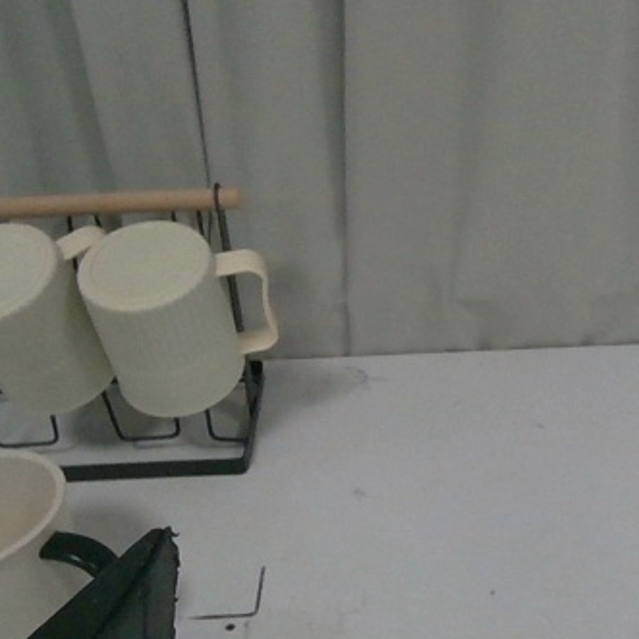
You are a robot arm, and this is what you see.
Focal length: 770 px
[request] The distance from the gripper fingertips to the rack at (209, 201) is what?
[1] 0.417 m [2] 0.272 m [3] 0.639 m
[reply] [1] 0.417 m
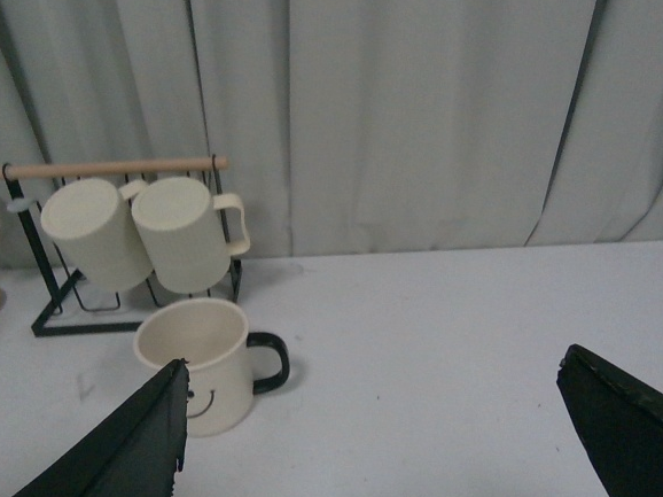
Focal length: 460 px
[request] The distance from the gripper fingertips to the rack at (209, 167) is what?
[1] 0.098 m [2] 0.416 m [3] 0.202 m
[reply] [2] 0.416 m
